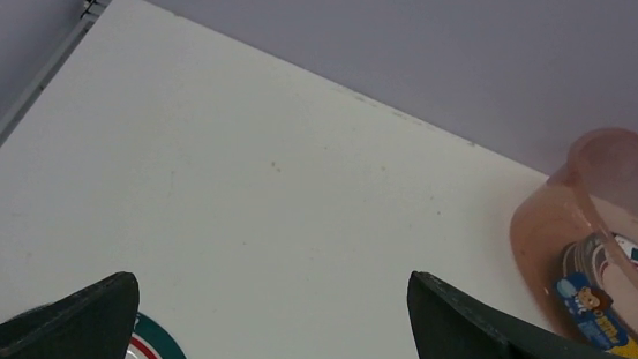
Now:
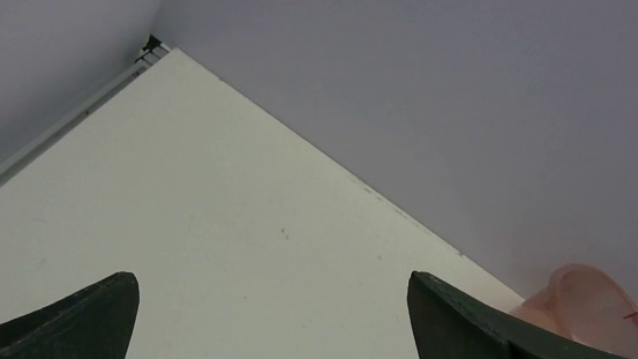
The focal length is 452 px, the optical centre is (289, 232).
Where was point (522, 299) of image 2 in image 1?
[545, 177]
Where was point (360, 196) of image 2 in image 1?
[352, 107]
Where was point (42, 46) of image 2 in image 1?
out of view
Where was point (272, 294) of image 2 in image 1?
[273, 233]
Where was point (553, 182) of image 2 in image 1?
[561, 44]
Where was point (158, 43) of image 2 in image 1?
out of view
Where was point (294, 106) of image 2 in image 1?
[261, 25]
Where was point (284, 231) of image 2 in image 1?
[275, 164]
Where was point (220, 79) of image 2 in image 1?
[176, 13]
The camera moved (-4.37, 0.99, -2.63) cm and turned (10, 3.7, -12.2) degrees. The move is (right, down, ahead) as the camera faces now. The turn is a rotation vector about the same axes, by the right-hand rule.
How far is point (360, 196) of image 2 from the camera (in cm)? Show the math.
Match in image 1: (352, 107)
Lens distortion: small
Corrected for the turn = (352, 107) rotated by (-10, -3.7, 12.2) degrees = (337, 201)
Parallax in x = 337 - 360 = -23 px
Pixels from centre = 337 - 289 = 48 px
Depth = (focal length × move right - pixels from centre × move ahead) / parallax = (452 × (-4.37) - 48 × (-2.63)) / (-23) = (-1975.24 - (-126.24)) / (-23) = -1849 / (-23) = 80.4 cm
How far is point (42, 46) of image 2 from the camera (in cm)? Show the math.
Match in image 1: out of view, so can't triangulate
Estimated depth ≈ 46.4 cm
